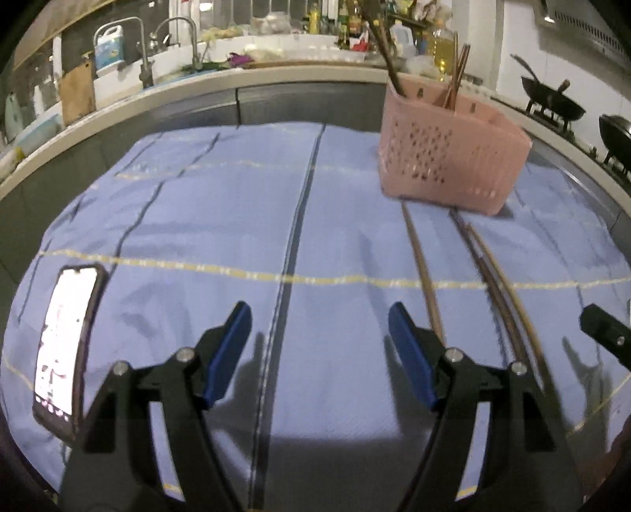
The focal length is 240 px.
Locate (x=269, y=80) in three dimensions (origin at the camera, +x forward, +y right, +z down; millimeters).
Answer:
(487, -123, -416)

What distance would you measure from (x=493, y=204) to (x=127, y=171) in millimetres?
504

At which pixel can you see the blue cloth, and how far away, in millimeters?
(196, 220), 201 millimeters

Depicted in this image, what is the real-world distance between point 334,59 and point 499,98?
2.213 ft

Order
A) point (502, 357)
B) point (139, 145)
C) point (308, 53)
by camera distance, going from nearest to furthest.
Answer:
point (502, 357)
point (139, 145)
point (308, 53)

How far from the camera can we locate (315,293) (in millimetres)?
161

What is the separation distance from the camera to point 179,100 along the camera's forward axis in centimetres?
42.2

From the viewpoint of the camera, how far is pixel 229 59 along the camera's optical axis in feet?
2.08

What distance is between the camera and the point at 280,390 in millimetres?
116

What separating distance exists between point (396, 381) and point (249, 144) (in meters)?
0.34

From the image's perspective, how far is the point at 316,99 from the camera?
1.855 ft

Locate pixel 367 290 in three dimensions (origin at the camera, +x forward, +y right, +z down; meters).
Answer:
(0.166, 0.033, 0.028)

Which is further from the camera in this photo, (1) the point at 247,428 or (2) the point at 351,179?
(2) the point at 351,179

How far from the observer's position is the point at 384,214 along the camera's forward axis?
0.737 ft

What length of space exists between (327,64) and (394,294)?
2.317 feet

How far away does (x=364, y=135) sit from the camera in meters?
0.38

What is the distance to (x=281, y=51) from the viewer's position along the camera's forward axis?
73.6cm

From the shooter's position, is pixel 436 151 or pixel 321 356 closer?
pixel 321 356
